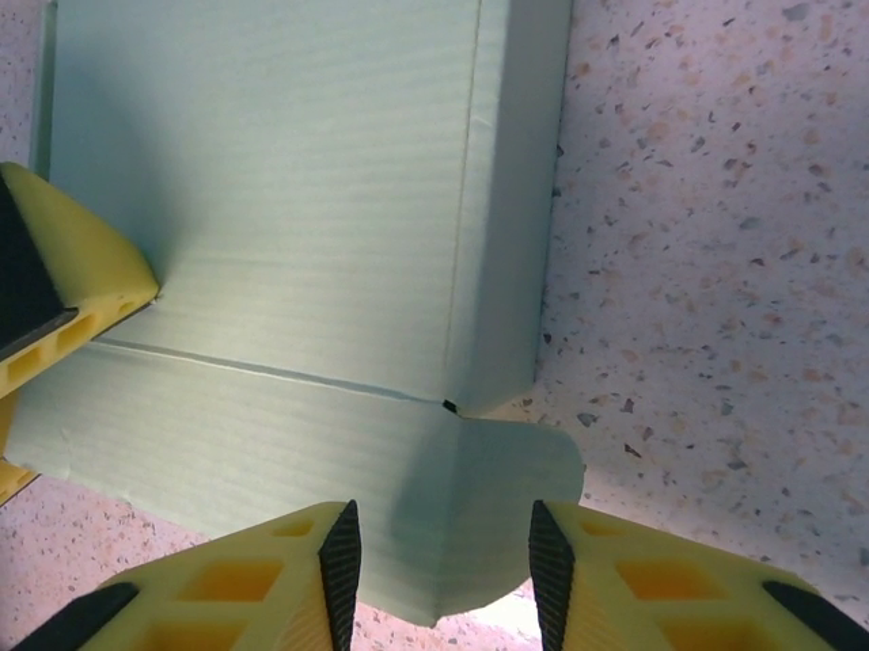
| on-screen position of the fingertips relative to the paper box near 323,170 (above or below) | below |
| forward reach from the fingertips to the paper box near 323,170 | 5 cm |
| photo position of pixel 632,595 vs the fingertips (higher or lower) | lower |
